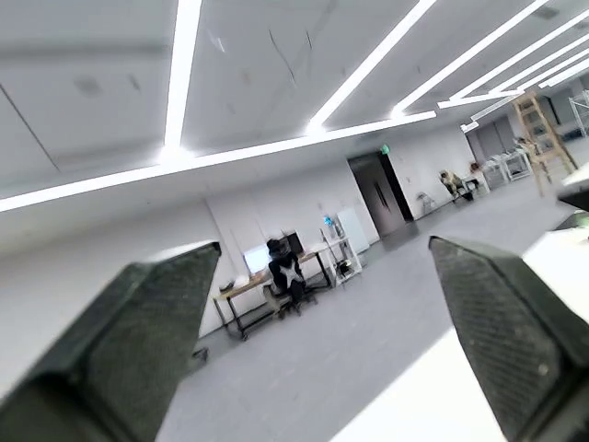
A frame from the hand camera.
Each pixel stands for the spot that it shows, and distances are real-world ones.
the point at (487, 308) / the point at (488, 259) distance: 0.012 meters
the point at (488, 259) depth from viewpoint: 0.066 meters
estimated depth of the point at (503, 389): 0.063 meters
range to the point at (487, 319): 0.067 meters
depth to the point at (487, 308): 0.067 meters
